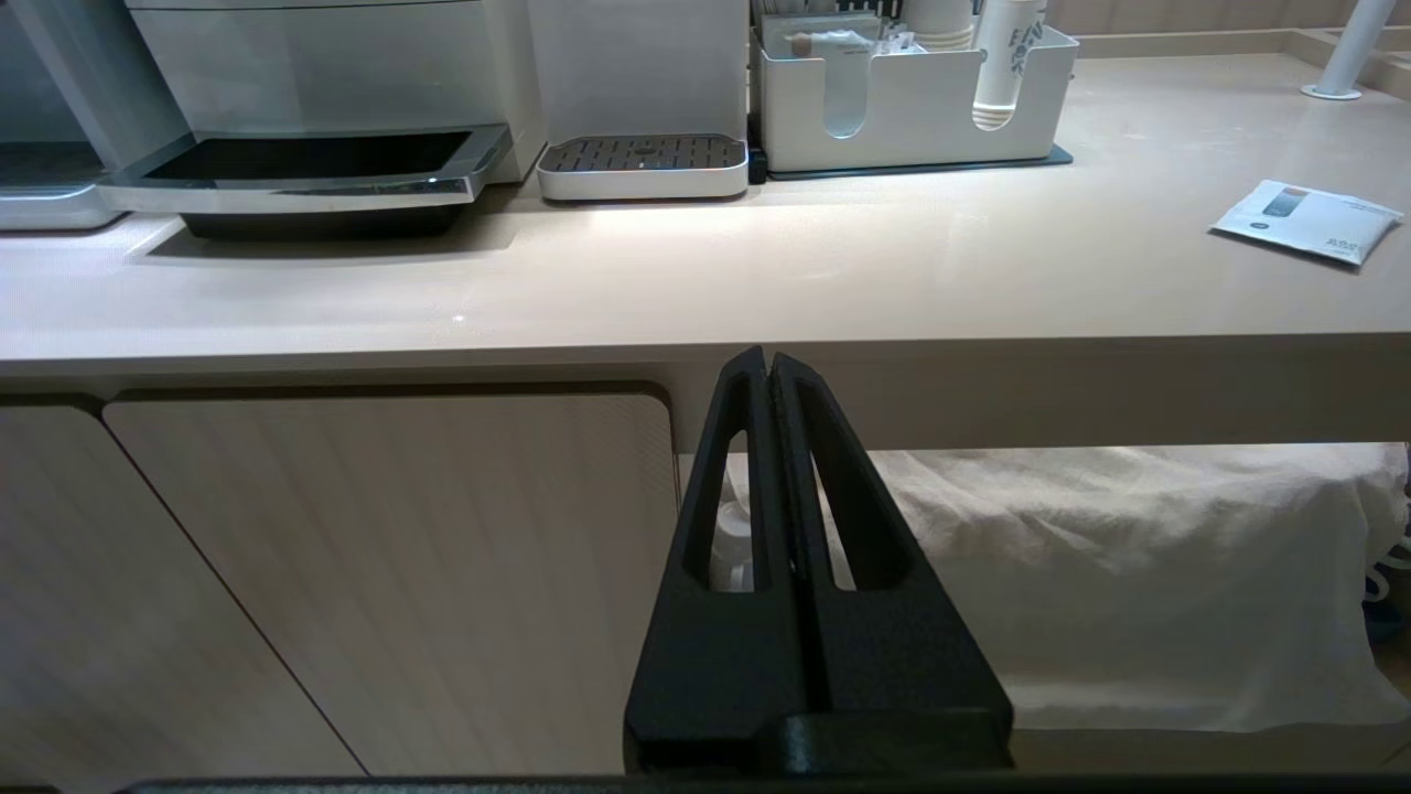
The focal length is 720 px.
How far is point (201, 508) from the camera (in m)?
0.564
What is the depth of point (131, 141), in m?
0.646
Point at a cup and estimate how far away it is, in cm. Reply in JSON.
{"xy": [1001, 53], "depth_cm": 63.2}
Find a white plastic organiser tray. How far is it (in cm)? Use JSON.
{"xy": [918, 130], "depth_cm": 65.8}
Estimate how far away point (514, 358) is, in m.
0.468
